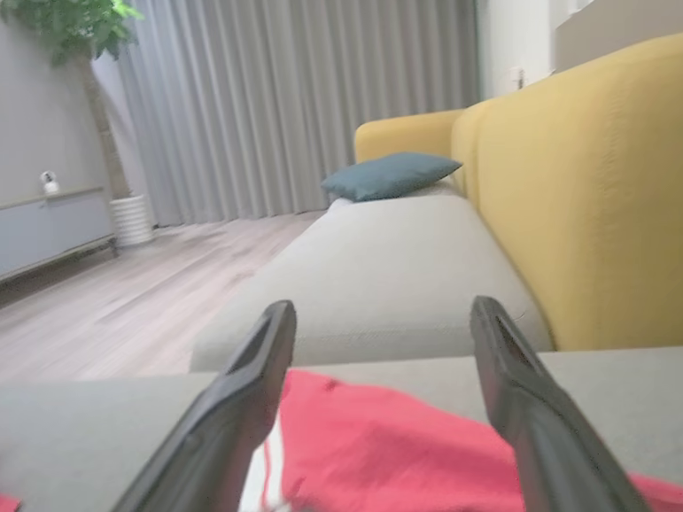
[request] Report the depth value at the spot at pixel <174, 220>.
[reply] Roughly 420.3 cm from the viewpoint.
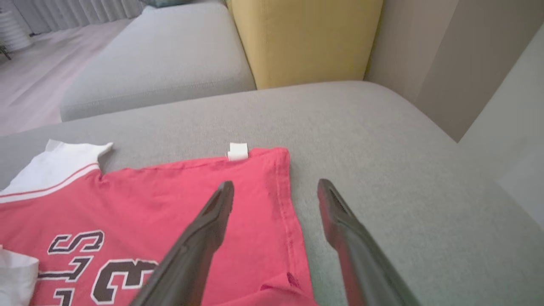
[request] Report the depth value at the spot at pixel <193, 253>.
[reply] Roughly 7.0 cm from the viewpoint.
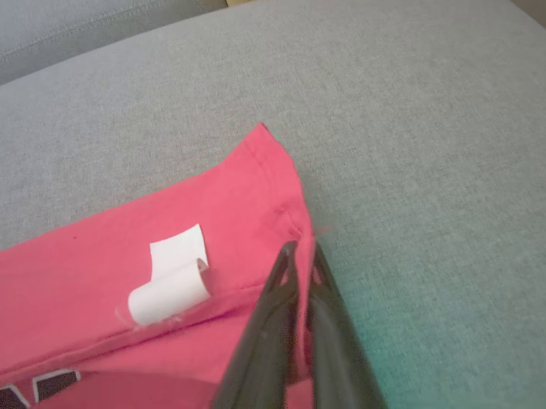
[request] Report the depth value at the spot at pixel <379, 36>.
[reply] Roughly 24.7 cm from the viewpoint.
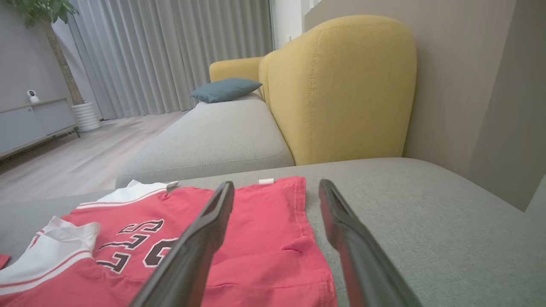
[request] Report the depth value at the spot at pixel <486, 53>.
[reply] Roughly 37.2 cm from the viewpoint.
